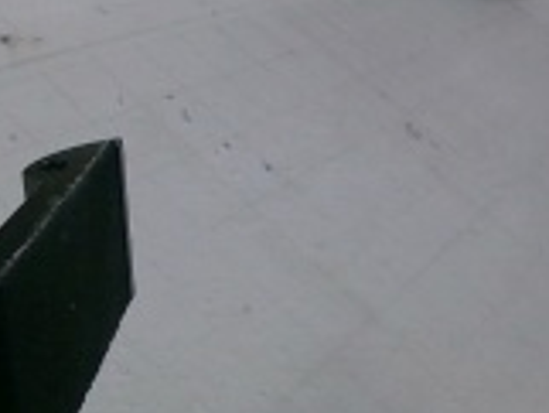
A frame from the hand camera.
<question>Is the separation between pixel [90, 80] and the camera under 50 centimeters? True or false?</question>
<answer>true</answer>
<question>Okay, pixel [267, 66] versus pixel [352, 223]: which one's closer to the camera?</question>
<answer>pixel [352, 223]</answer>
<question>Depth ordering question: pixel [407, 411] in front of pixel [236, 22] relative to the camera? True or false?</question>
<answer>true</answer>
